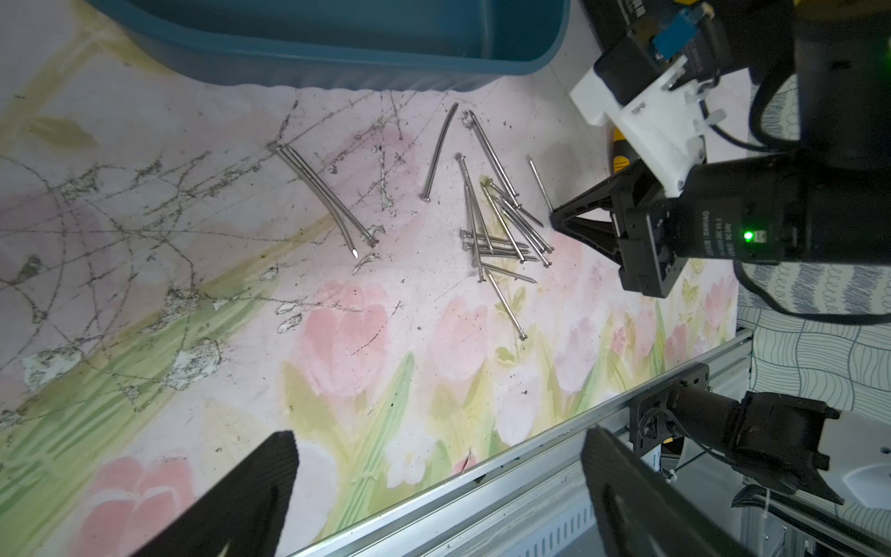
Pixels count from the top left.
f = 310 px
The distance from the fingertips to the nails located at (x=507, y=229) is 20 cm.
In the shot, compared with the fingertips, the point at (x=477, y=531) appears lower.
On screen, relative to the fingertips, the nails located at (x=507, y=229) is higher.
